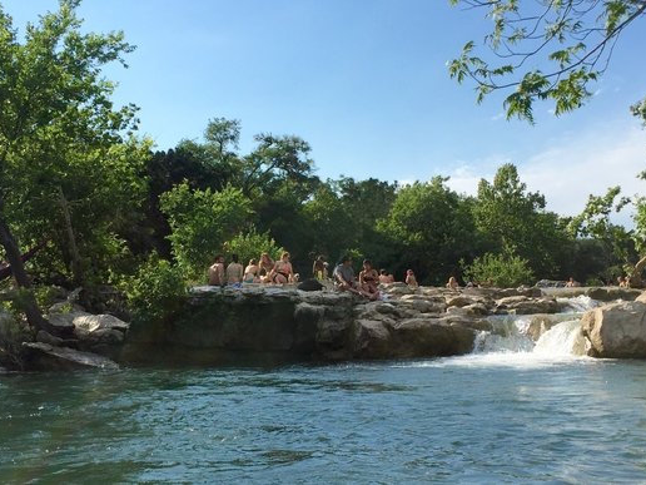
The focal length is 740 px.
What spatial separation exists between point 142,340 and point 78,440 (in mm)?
10531

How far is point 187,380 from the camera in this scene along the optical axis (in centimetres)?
1426

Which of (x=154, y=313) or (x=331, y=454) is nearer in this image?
(x=331, y=454)

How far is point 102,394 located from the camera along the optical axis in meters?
12.2

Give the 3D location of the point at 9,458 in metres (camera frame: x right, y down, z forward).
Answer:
(-3.10, 2.13, 7.16)

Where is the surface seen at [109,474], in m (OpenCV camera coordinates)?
(-1.88, 2.04, 6.40)

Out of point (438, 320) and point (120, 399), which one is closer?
point (120, 399)

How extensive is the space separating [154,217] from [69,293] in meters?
23.8

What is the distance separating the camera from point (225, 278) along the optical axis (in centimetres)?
2108

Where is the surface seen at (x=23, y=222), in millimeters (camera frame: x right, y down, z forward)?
(-7050, -471, 17053)

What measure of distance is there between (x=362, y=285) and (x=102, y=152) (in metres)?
8.40

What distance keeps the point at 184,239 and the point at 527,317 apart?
18.0 m

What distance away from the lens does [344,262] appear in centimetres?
2065

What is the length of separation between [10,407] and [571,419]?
7779mm

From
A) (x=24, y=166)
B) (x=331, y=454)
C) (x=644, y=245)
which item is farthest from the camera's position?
(x=644, y=245)

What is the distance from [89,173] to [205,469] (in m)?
13.2

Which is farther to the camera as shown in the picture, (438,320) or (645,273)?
(645,273)

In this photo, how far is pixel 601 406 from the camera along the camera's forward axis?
9.50 meters

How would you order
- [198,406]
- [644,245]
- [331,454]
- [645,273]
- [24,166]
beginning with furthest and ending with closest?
[645,273]
[644,245]
[24,166]
[198,406]
[331,454]

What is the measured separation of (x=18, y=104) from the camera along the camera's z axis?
17018 millimetres

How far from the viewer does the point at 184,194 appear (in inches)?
1410

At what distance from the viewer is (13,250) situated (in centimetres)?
1786

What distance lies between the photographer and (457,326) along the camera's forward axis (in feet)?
59.1
